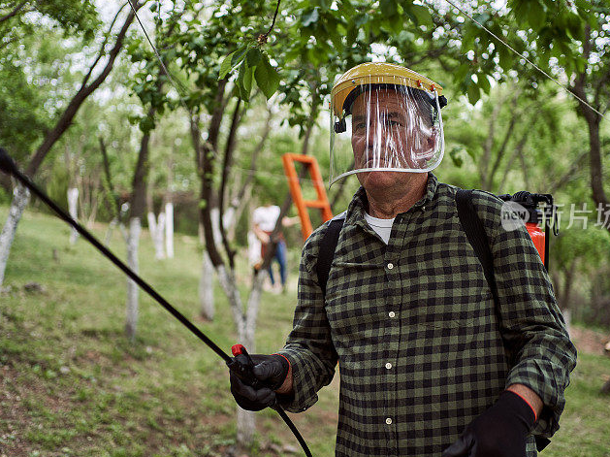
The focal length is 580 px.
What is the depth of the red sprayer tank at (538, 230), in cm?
206.1
